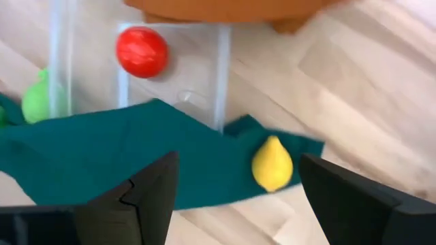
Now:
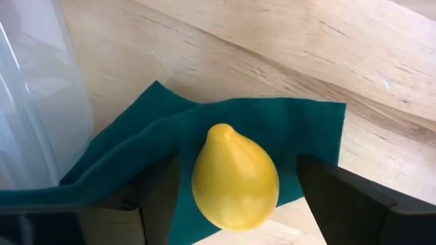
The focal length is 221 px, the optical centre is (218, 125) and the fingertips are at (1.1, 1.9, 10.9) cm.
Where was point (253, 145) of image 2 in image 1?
[285, 150]
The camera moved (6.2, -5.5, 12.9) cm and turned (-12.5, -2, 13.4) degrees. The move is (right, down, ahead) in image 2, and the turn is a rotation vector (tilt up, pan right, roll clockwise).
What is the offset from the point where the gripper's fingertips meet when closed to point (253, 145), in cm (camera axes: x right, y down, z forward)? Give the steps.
In image 1: (285, 150)
Lens distortion: small
With the camera's turn undone = (285, 150) rotated by (12.5, 2, -13.4) degrees = (292, 85)
Shift in y = 85 - 145 = -60 px
Pixels from centre = 85 - 125 = -40 px
Depth = (focal length × move down - pixels from centre × move ahead) / shift = (221 × (-5.5) - (-40) × 12.9) / (-60) = (-1215.5 - (-516)) / (-60) = -699.5 / (-60) = 11.7 cm
Right of the camera = (x - centre x) × depth / focal length = (253 - 218) × 11.7 / 221 = 1.9 cm
Down from the camera = (y - centre y) × depth / focal length = (145 - 125) × 11.7 / 221 = 1.1 cm
From the fingertips = (right, down, depth) - fingertips = (1.9, 1.1, 11.7) - (1.1, 1.9, 10.9) = (0.8, -0.8, 0.8) cm
Between the fingers? maybe
